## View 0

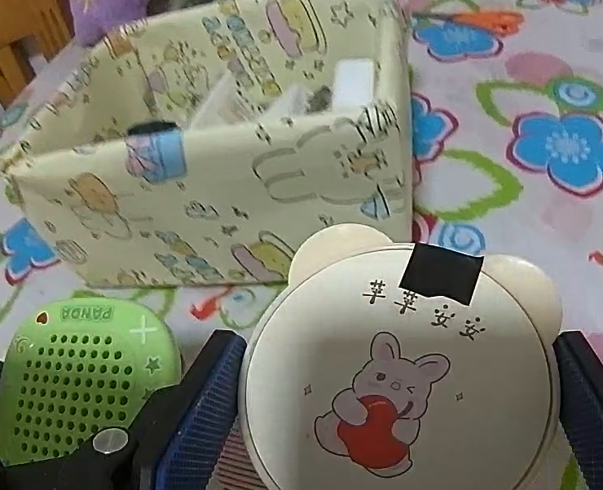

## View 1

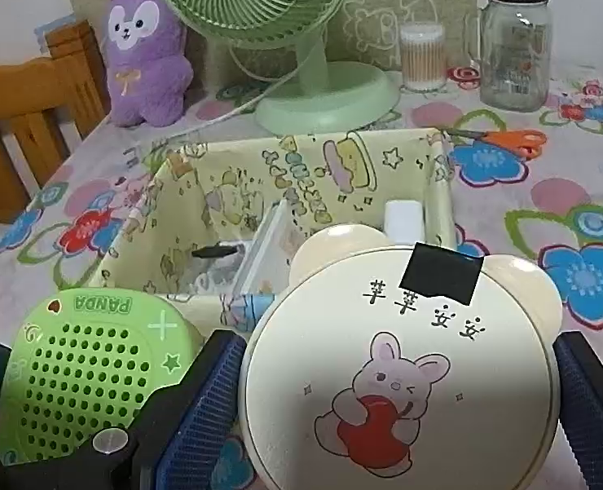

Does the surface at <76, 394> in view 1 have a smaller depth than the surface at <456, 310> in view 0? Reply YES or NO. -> NO
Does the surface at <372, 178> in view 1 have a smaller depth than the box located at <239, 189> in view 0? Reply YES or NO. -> NO
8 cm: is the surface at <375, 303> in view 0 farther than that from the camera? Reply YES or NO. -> YES
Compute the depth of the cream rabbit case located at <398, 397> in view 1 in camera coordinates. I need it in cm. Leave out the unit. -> 10.5
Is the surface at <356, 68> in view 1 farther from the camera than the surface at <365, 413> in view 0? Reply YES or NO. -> YES
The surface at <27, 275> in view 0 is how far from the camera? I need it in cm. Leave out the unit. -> 31.4
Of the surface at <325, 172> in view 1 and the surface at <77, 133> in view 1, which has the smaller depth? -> surface at <325, 172> in view 1
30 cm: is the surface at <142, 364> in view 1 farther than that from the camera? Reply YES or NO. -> NO
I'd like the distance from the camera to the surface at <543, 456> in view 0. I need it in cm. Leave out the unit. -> 9.1
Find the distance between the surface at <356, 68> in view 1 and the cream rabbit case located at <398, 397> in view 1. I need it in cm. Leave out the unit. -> 55.1
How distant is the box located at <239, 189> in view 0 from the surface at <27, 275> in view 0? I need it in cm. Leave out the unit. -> 20.8
